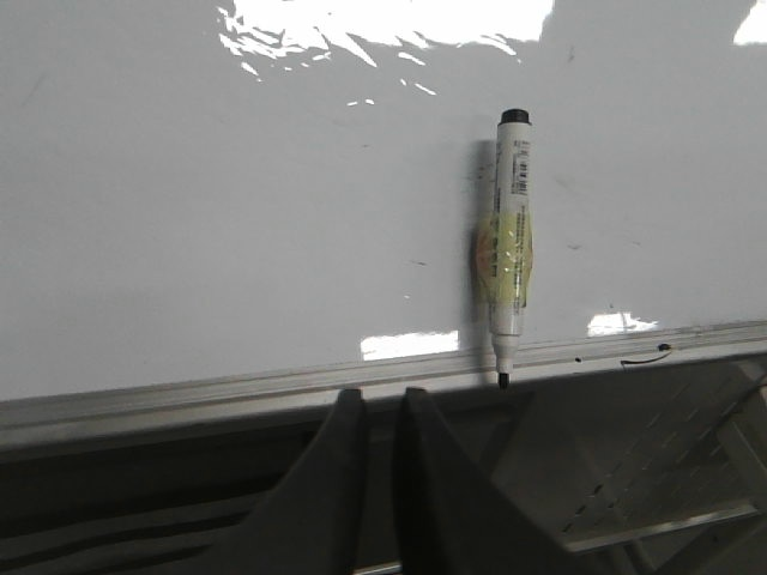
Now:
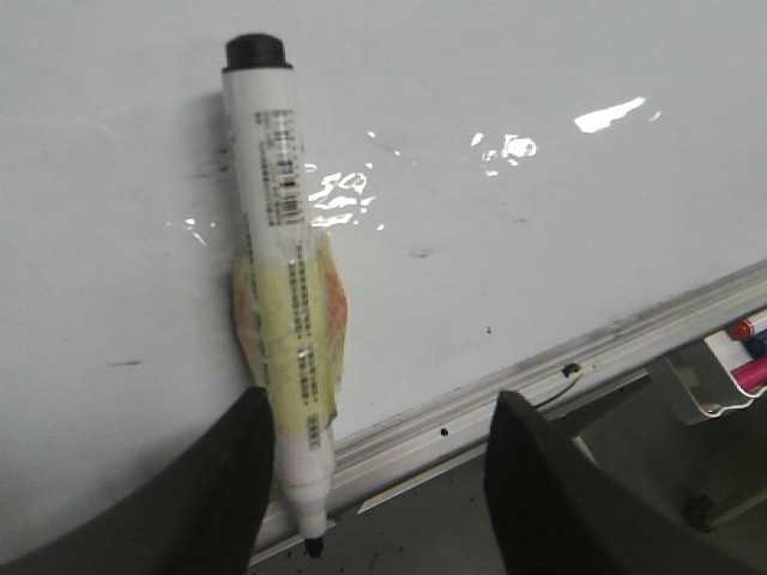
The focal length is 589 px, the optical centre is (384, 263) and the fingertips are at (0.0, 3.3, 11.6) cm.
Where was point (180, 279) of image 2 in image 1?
[451, 226]
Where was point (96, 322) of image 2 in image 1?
[410, 238]
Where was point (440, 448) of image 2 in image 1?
[574, 368]
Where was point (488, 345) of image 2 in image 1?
[610, 315]
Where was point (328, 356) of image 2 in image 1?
[527, 270]
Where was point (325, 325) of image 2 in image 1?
[528, 252]
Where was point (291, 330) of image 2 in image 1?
[513, 247]
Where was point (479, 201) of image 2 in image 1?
[612, 226]
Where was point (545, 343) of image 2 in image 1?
[647, 326]
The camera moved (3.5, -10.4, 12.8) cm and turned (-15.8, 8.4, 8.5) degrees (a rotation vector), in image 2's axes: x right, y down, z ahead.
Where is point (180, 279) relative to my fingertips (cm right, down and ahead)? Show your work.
In image 1: (451, 226)
Lens distortion: small
Corrected for the turn = (451, 226) rotated by (15.8, -8.4, -8.5) degrees = (346, 53)
Shift in y = 53 − 279 = -226 px
Pixels from centre = 53 − 263 = -210 px
Depth = (focal length × move down − pixels from centre × move ahead) / shift = (589 × (-10.4) − (-210) × 12.8) / (-226) = (-6125.6 − (-2688)) / (-226) = -3437.6 / (-226) = 15.2 cm
Right of the camera = (x − centre x) × depth / focal length = (180 − 384) × 15.2 / 589 = -5.3 cm
Down from the camera = (y − centre y) × depth / focal length = (279 − 263) × 15.2 / 589 = 0.4 cm
From the fingertips = (right, down, depth) − fingertips = (-5.3, 0.4, 15.2) − (0.0, 3.3, 11.6) = (-5.3, -2.9, 3.6) cm
Between the fingers? no
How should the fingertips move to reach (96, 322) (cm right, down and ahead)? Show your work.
In image 1: (410, 238)
Lens distortion: small
Corrected for the turn = (410, 238) rotated by (15.8, -8.4, -8.5) degrees = (305, 72)
Shift in y = 72 − 322 = -250 px
Pixels from centre = 72 − 263 = -191 px
Depth = (focal length × move down − pixels from centre × move ahead) / shift = (589 × (-10.4) − (-191) × 12.8) / (-250) = (-6125.6 − (-2444.8)) / (-250) = -3680.8 / (-250) = 14.7 cm
Right of the camera = (x − centre x) × depth / focal length = (96 − 384) × 14.7 / 589 = -7.2 cm
Down from the camera = (y − centre y) × depth / focal length = (322 − 263) × 14.7 / 589 = 1.5 cm
From the fingertips = (right, down, depth) − fingertips = (-7.2, 1.5, 14.7) − (0.0, 3.3, 11.6) = (-7.2, -1.8, 3.1) cm
Between the fingers? no
